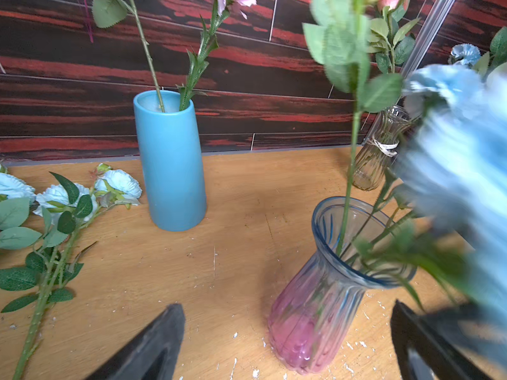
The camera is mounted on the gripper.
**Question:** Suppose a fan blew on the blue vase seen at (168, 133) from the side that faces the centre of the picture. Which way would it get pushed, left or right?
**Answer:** left

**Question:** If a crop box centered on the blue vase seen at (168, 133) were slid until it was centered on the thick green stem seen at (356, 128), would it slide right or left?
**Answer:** right

